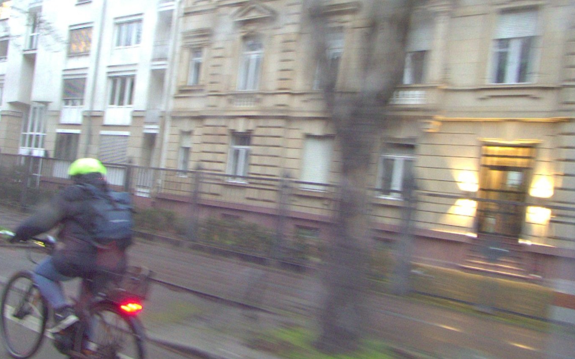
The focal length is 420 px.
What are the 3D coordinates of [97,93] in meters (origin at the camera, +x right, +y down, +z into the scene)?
(-9.96, -4.38, 21.33)

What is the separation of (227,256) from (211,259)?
46 cm

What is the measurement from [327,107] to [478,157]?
10379mm

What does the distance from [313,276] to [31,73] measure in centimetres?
2439

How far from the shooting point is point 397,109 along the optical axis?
15.5ft

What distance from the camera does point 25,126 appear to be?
25.4 metres

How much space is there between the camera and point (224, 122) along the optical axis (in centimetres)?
1736

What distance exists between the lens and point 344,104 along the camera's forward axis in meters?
4.38

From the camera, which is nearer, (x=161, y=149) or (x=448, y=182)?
(x=448, y=182)

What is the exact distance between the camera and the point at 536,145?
14.3 m

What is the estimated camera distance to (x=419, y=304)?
7560 millimetres

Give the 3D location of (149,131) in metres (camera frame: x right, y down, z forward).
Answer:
(-6.61, -2.21, 19.59)

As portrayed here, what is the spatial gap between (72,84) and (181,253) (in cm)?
1904

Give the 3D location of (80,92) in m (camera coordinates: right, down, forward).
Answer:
(-11.40, -4.60, 22.26)

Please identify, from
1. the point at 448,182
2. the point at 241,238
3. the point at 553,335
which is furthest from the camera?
the point at 448,182

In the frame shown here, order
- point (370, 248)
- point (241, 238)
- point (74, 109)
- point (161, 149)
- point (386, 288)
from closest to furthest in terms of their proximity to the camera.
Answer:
point (370, 248), point (386, 288), point (241, 238), point (161, 149), point (74, 109)

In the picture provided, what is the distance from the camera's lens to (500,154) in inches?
711

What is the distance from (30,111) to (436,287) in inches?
1003

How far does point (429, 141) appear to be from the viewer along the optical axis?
14000 millimetres

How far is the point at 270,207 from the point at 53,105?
50.2ft

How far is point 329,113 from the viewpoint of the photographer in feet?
14.4

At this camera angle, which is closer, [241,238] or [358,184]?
[358,184]
